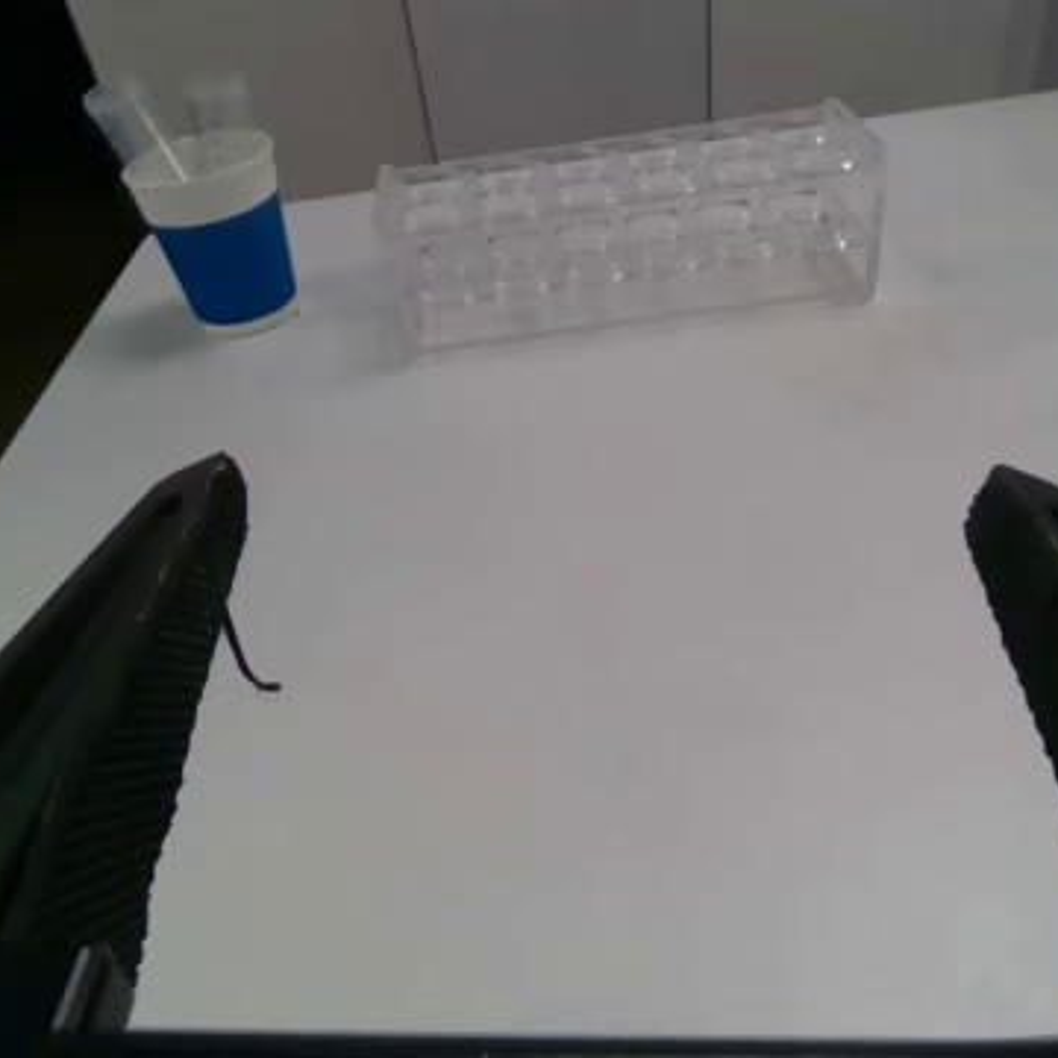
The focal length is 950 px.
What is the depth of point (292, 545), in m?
0.386
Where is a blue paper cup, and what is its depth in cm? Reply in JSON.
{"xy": [213, 192], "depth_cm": 47.2}
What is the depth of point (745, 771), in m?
0.280
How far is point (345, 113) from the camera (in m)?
1.279
